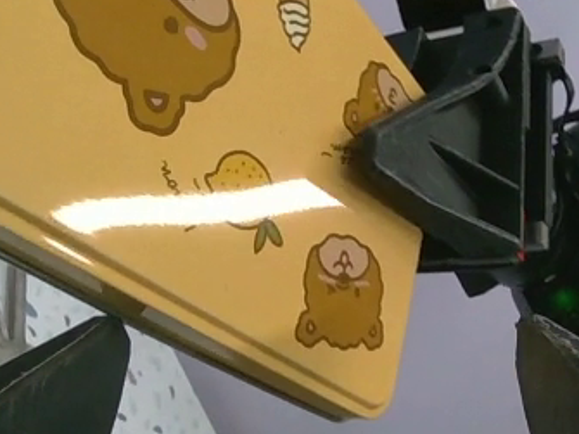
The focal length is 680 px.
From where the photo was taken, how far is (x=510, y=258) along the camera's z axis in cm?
23.4

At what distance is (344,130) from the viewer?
18.4 centimetres

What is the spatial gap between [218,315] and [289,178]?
3.9cm

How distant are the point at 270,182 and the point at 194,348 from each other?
0.041 meters

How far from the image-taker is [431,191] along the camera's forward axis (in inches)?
8.19

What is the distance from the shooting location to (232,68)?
151mm

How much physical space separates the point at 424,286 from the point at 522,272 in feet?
1.557

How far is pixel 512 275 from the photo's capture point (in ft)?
1.072

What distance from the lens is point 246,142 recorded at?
15.3 cm

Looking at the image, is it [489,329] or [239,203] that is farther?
[489,329]

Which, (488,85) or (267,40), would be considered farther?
(488,85)

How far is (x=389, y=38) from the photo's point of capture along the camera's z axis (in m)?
0.279

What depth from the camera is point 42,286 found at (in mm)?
680

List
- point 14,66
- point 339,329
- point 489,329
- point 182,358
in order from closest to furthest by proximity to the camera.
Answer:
1. point 14,66
2. point 339,329
3. point 489,329
4. point 182,358

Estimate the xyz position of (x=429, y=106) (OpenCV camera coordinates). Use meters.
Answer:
(0.044, -0.035, 0.208)

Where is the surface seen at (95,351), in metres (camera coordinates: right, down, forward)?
(-0.037, 0.026, 0.135)

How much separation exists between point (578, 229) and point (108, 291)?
0.892 ft

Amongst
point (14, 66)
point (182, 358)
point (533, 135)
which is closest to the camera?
point (14, 66)

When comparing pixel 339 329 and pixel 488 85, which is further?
pixel 488 85

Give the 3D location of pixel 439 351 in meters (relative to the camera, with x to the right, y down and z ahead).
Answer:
(0.181, 0.162, 0.795)

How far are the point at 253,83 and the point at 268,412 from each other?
0.748 meters

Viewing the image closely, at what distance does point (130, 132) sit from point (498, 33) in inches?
6.72

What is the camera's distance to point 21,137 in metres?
0.113
